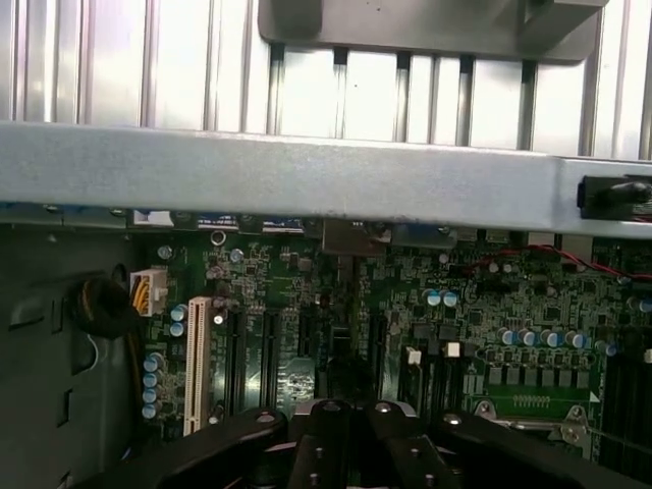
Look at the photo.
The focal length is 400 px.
Operator: is the point at 196,282 more distant from the lens than the case near 306,178
Robot: Yes.
Operator: Distance of the motherboard near 458,316 from the lens? In metres, please. Reply in plain English.
Robot: Roughly 0.24 m.
Operator: Under 0.3 m from the camera, the point at 362,109?
Robot: Yes.
Operator: How much further from the lens than the point at 579,211 is the point at 317,69? In metres, please. Reply in plain English.
Robot: Approximately 0.16 m.
Operator: For my depth test, please say which of the point at 75,151 and the point at 619,402 is the farther object. Reply in plain English.
Robot: The point at 619,402 is the farther one.
Operator: What's the distance from my viewpoint to the point at 507,221? In metres, please. Reply in plain English.
Robot: Looks like 0.08 m.
